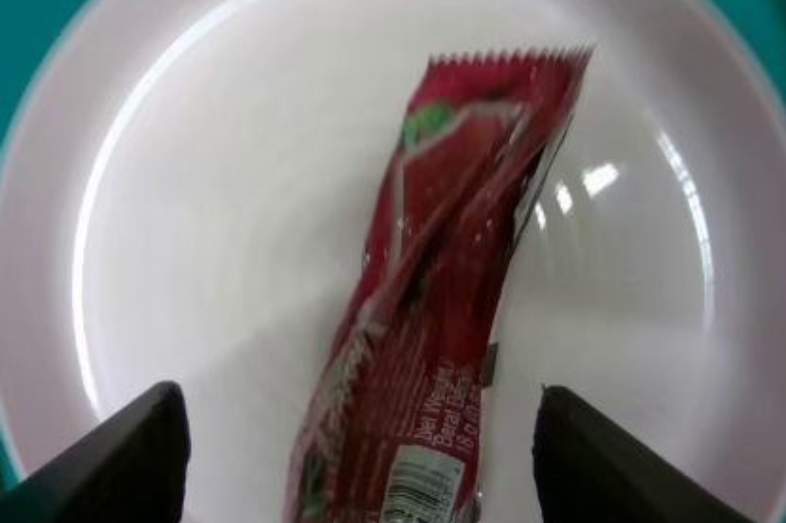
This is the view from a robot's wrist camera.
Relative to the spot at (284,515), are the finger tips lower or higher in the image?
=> Higher
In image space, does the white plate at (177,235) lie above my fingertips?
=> Yes
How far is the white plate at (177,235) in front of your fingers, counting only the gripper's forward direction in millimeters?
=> Approx. 66 mm
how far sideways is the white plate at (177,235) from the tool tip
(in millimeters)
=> 46 mm to the left
